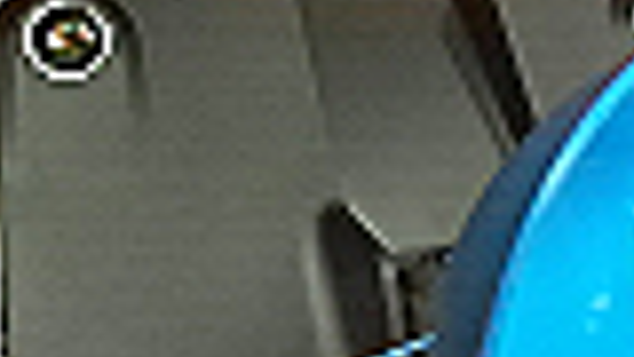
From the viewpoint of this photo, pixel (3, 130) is 0.474 metres away.
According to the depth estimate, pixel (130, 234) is 0.479 metres from the camera.
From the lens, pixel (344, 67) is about 0.536 metres away.
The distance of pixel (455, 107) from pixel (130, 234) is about 0.267 metres.
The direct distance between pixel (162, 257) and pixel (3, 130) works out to 0.134 metres.
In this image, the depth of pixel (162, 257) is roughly 0.479 metres.
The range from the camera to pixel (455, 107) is 0.570 metres.
